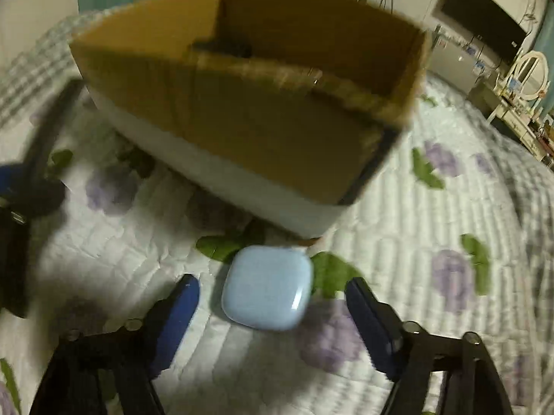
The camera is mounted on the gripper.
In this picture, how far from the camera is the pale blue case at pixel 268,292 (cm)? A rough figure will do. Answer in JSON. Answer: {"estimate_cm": 12}
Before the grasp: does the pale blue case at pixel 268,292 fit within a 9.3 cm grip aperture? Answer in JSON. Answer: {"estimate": true}
